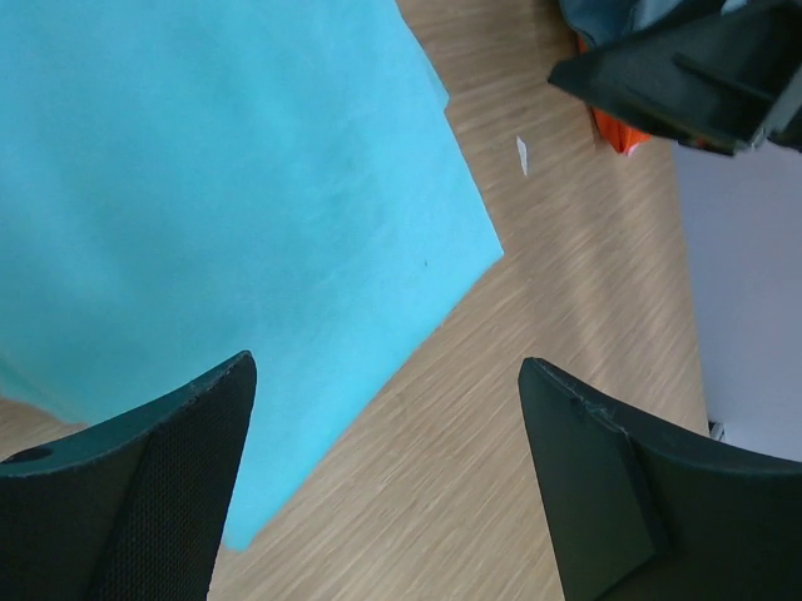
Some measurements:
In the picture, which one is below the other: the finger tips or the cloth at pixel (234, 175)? the finger tips
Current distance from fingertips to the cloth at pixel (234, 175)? 10.4 centimeters
